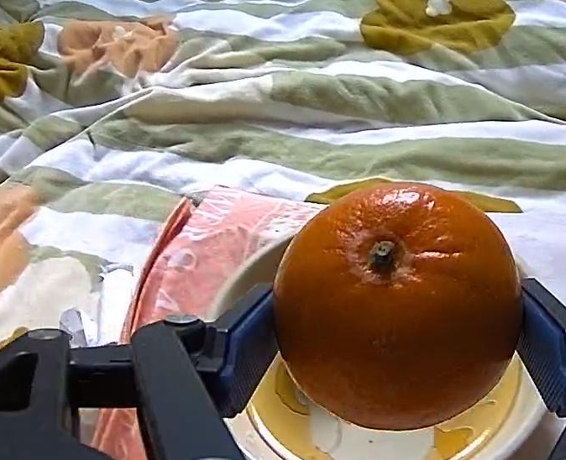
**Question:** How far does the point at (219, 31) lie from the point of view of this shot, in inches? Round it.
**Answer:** 41 inches

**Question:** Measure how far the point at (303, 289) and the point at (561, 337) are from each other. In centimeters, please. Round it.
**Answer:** 5 centimeters

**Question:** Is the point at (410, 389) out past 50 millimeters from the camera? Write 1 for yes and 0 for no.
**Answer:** 1

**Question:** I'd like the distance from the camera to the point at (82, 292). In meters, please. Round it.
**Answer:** 0.71 meters

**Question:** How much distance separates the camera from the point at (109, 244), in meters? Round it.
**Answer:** 0.77 meters

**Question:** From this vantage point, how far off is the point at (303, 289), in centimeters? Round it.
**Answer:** 13 centimeters

